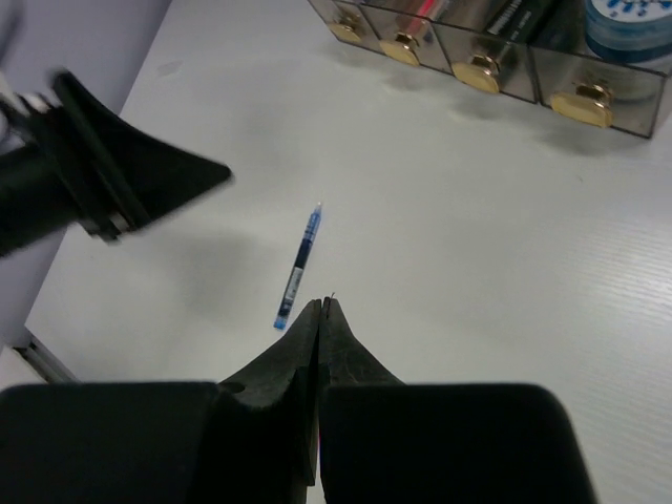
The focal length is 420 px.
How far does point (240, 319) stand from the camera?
1.323 ft

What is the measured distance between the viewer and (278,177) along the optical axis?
1.419ft

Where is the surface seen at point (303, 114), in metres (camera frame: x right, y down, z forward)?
(-0.036, -0.149, 0.440)

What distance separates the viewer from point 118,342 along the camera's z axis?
0.493m

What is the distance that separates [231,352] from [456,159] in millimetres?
269

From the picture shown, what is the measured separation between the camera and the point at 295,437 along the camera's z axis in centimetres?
5.2

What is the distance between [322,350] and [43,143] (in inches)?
8.86

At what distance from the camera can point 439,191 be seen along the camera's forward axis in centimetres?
33.5

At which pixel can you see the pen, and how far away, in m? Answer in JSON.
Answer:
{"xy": [298, 268], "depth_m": 0.385}

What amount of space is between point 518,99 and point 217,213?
0.320 metres

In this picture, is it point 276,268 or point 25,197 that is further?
point 276,268

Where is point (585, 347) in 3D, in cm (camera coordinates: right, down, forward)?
(15.3, 5.7, 25.4)

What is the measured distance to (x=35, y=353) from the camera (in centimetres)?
58.9

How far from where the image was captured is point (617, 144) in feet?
0.909

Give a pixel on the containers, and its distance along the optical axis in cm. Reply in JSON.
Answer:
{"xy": [574, 104], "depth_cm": 26.1}

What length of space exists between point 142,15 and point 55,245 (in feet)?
1.323

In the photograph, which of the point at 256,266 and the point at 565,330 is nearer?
the point at 565,330

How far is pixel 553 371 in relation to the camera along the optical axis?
0.259 meters
